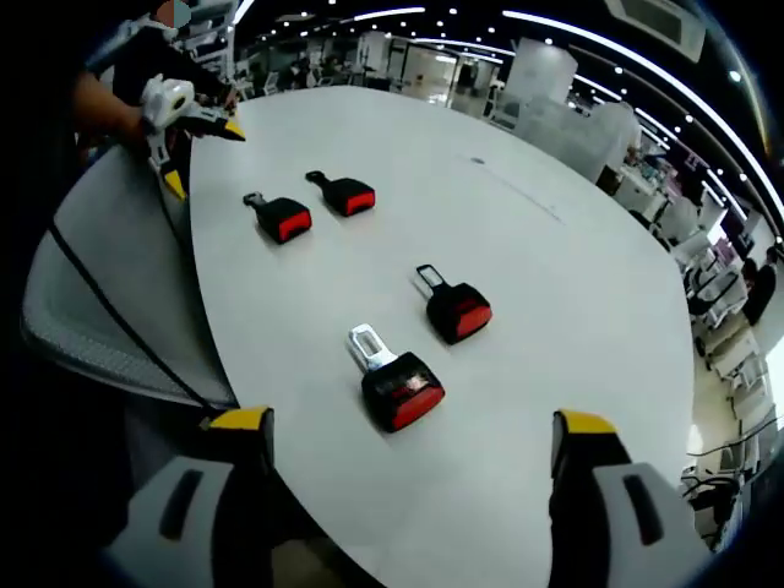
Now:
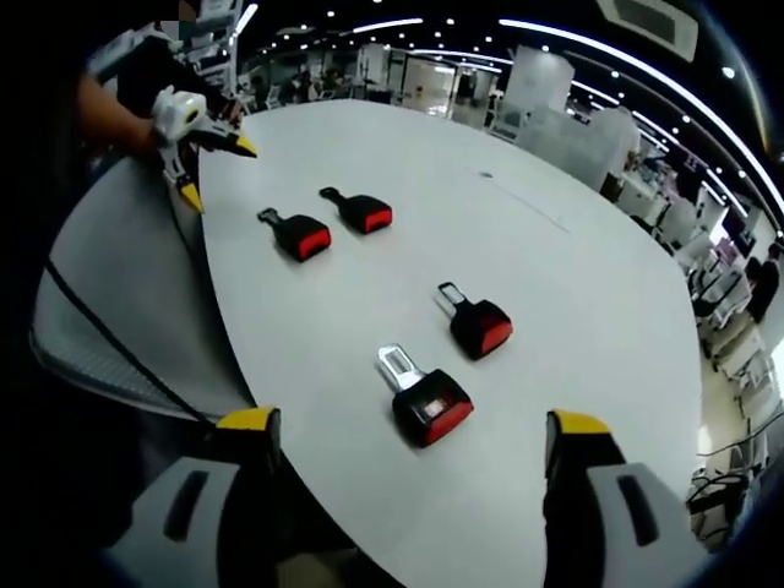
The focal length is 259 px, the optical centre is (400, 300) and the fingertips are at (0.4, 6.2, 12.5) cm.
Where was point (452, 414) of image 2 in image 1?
[421, 399]
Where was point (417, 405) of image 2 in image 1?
[385, 388]
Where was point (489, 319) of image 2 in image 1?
[467, 302]
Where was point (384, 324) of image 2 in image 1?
[359, 307]
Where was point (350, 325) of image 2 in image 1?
[326, 308]
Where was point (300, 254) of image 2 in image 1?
[280, 236]
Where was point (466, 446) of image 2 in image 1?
[437, 433]
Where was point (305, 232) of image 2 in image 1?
[286, 214]
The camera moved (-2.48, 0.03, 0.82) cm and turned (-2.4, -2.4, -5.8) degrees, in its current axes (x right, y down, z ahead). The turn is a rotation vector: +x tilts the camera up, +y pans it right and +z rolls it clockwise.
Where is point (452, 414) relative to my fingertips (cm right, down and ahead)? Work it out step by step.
Same point in image 1: (421, 399)
Lens distortion: too large to triangulate
Estimated depth ≈ 17.4 cm
Right of the camera ≈ 3.8 cm
Down from the camera ≈ 8.4 cm
Offset = (right, down, depth) - fingertips = (3.8, 8.4, 17.4) - (0.4, 6.2, 12.5) = (3.4, 2.2, 4.9) cm
Between the fingers? no
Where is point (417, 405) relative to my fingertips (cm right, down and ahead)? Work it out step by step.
Same point in image 1: (385, 388)
Lens distortion: too large to triangulate
Estimated depth ≈ 17.7 cm
Right of the camera ≈ 1.2 cm
Down from the camera ≈ 7.6 cm
Offset = (right, down, depth) - fingertips = (1.2, 7.6, 17.7) - (0.4, 6.2, 12.5) = (0.8, 1.4, 5.2) cm
Between the fingers? no
